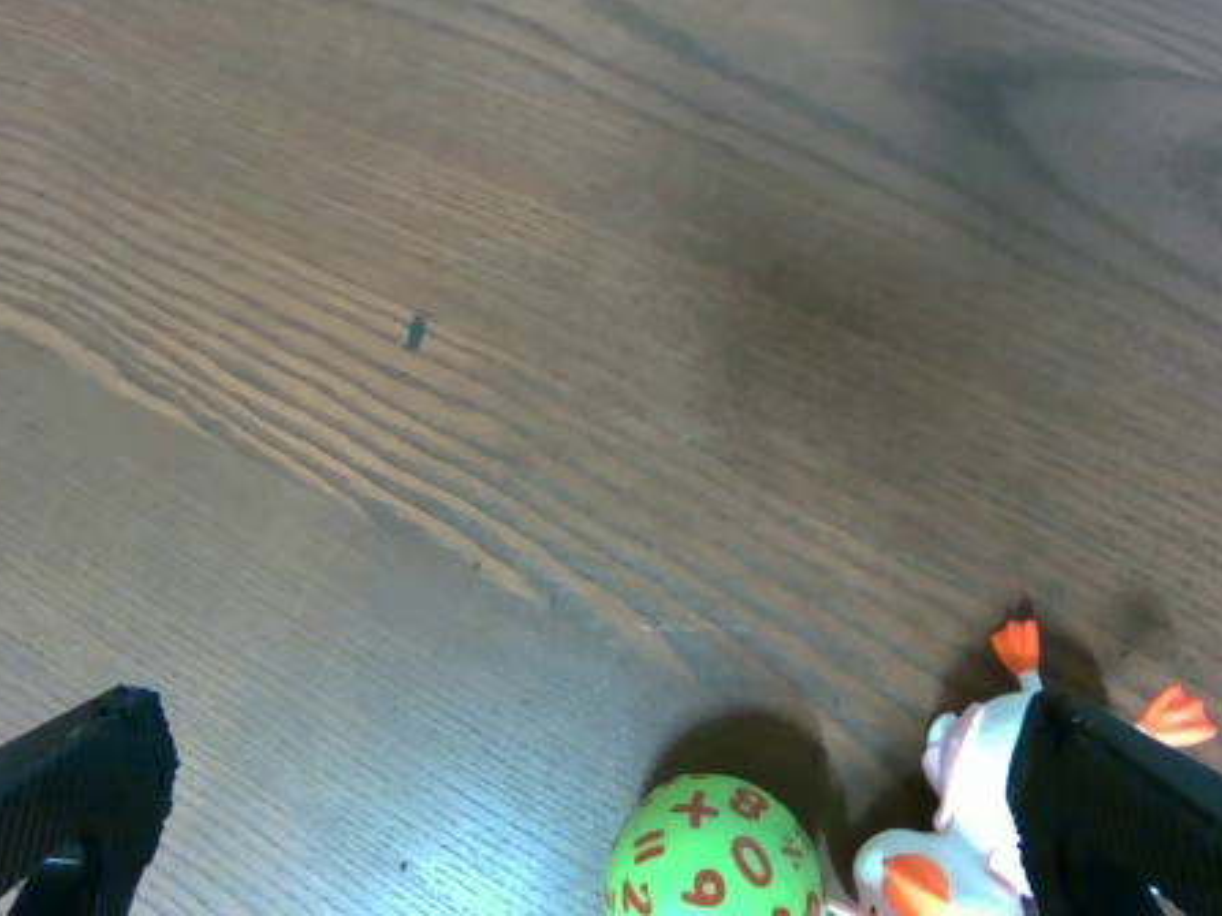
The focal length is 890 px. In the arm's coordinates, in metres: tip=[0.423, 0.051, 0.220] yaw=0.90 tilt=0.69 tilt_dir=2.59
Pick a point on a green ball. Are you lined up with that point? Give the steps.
Green ball: pixel (712, 851)
Going straight down, the gripper lands at: (633, 665)
Error right in the picture ≈ 0.023 m
Error up in the picture ≈ -0.050 m
Picture right, in the arm's axes = (cos(yaw), sin(yaw)) = (cos(0.90), sin(0.90)) = (0.622, 0.783)
Picture up, in the arm's axes = (-sin(yaw), cos(yaw)) = (-0.783, 0.622)
Move = error right × picture right + error up × picture up = 0.023 × (0.622, 0.783) + (-0.050) × (-0.783, 0.622) = (0.053, -0.013) m
Target = tip + move = (0.423, 0.051) + (0.053, -0.013) = (0.476, 0.038) m
Length of the move = √(0.053² + (-0.013)²) = 0.055 m
Lined up (within 0.02 m)? 0.055 ≥ 0.02, so no
